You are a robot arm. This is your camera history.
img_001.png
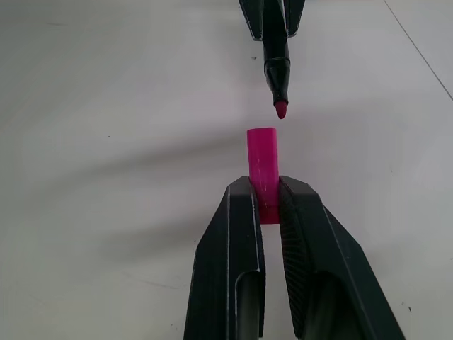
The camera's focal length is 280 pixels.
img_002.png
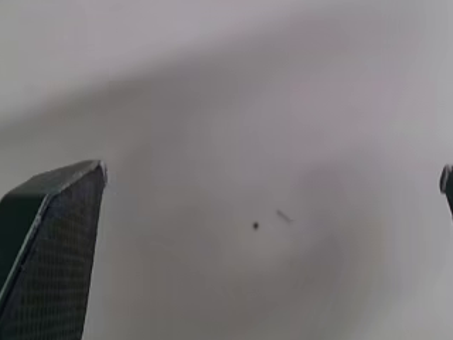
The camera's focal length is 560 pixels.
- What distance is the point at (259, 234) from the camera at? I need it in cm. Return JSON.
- {"result_cm": 15.8}
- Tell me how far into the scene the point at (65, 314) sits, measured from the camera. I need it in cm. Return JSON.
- {"result_cm": 7.8}
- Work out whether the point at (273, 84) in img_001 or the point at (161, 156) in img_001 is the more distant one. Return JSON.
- {"result": "point at (161, 156) in img_001"}
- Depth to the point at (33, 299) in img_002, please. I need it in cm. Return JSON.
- {"result_cm": 6.6}
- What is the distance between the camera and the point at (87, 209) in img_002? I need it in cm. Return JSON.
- {"result_cm": 9.2}
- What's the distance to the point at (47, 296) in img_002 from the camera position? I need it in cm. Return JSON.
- {"result_cm": 7.0}
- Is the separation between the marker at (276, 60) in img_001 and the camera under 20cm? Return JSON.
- {"result": true}
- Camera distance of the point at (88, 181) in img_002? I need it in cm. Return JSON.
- {"result_cm": 9.3}
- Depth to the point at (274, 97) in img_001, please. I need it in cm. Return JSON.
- {"result_cm": 12.9}
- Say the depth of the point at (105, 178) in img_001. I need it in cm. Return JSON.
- {"result_cm": 14.9}
